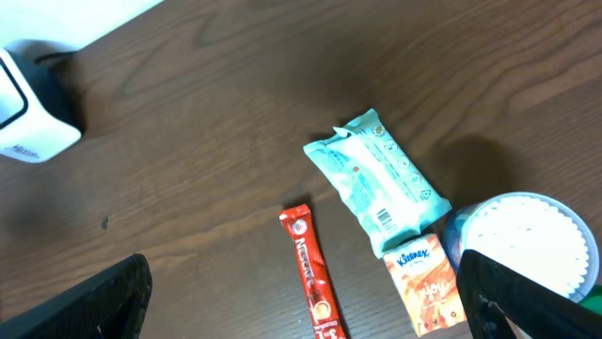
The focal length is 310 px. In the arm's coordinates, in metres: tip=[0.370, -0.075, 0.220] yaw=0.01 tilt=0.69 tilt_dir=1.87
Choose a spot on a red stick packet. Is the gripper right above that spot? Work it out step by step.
Red stick packet: at (295, 217)
Spot straight below the gripper: (351, 251)
Error right in the picture ≈ -0.057 m
Error up in the picture ≈ 0.035 m
Picture right, in the arm's axes = (cos(yaw), sin(yaw)) = (cos(0.01), sin(0.01)) = (1.000, 0.010)
Picture up, in the arm's axes = (-sin(yaw), cos(yaw)) = (-0.010, 1.000)
Move = error right * picture right + error up * picture up = -0.057 * (1.000, 0.010) + 0.035 * (-0.010, 1.000) = (-0.057, 0.034) m
New position = tip + move = (0.370, -0.075) + (-0.057, 0.034) = (0.313, -0.041) m
Length of the move = sqrt((-0.057)^2 + 0.034^2) = 0.066 m
Lined up (within 0.02 m)? 0.066 >= 0.02, so no
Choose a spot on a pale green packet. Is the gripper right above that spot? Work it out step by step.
Pale green packet: at (393, 201)
Spot straight below the gripper: (351, 251)
Error right in the picture ≈ 0.043 m
Error up in the picture ≈ 0.047 m
Picture right, in the arm's axes = (cos(yaw), sin(yaw)) = (cos(0.01), sin(0.01)) = (1.000, 0.010)
Picture up, in the arm's axes = (-sin(yaw), cos(yaw)) = (-0.010, 1.000)
Move = error right * picture right + error up * picture up = 0.043 * (1.000, 0.010) + 0.047 * (-0.010, 1.000) = (0.043, 0.047) m
New position = tip + move = (0.370, -0.075) + (0.043, 0.047) = (0.413, -0.028) m
Length of the move = sqrt(0.043^2 + 0.047^2) = 0.064 m
Lined up (within 0.02 m)? 0.064 >= 0.02, so no
